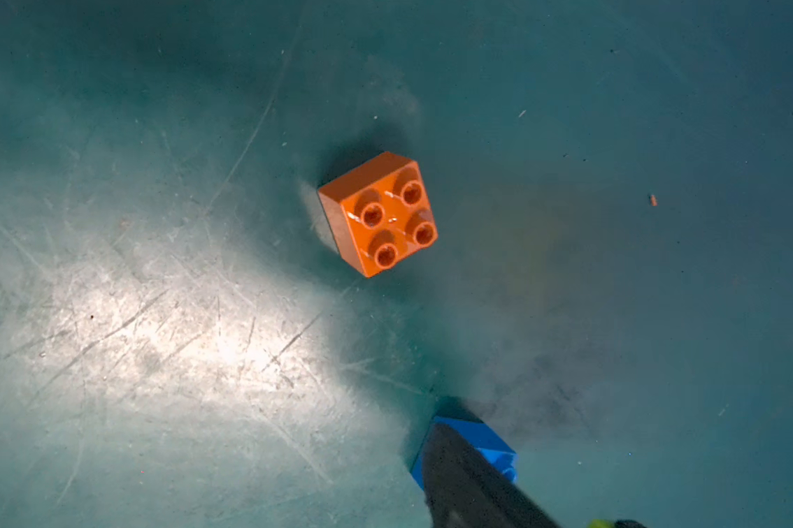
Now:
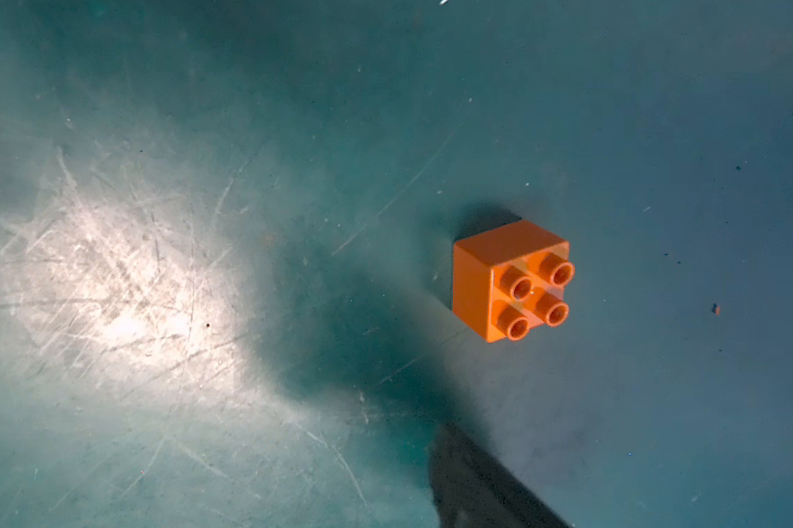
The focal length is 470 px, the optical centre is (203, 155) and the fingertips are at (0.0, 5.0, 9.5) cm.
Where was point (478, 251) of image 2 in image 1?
[334, 190]
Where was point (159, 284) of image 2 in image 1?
[32, 286]
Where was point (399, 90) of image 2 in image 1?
[206, 60]
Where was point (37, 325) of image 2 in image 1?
out of view
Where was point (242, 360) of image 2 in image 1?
[138, 345]
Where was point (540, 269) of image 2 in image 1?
[394, 194]
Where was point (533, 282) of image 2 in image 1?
[384, 207]
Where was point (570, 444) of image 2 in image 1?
[538, 373]
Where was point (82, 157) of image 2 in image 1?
out of view
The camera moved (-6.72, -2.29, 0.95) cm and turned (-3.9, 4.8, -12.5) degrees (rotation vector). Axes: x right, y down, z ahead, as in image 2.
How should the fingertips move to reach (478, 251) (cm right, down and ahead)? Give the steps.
Match in image 1: (334, 190)
Lens distortion: small
Corrected for the turn = (334, 190) rotated by (3.9, -4.8, 12.5) degrees = (285, 180)
Shift in x = 285 - 478 = -193 px
Pixels from centre = 285 - 203 = 82 px
Depth = (focal length * move right - pixels from centre * move ahead) / shift = (470 * (-6.72) - 82 * 0.95) / (-193) = (-3158.4 - 77.9) / (-193) = -3236.3 / (-193) = 16.8 cm
Right of the camera ~ 9.8 cm
Down from the camera ~ 3.2 cm
Offset = (right, down, depth) - fingertips = (9.8, 3.2, 16.8) - (0.0, 5.0, 9.5) = (9.8, -1.8, 7.3) cm
Between the fingers? no
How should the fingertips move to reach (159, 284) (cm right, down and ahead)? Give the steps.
Match in image 1: (32, 286)
Lens distortion: small
Corrected for the turn = (32, 286) rotated by (3.9, -4.8, 12.5) degrees = (-33, 211)
Shift in x = -33 - 159 = -192 px
Pixels from centre = -33 - 203 = -236 px
Depth = (focal length * move right - pixels from centre * move ahead) / shift = (470 * (-6.72) - (-236) * 0.95) / (-192) = (-3158.4 - (-224.2)) / (-192) = -2934.2 / (-192) = 15.3 cm
Right of the camera ~ -1.4 cm
Down from the camera ~ 3.9 cm
Offset = (right, down, depth) - fingertips = (-1.4, 3.9, 15.3) - (0.0, 5.0, 9.5) = (-1.4, -1.1, 5.8) cm
Between the fingers? no
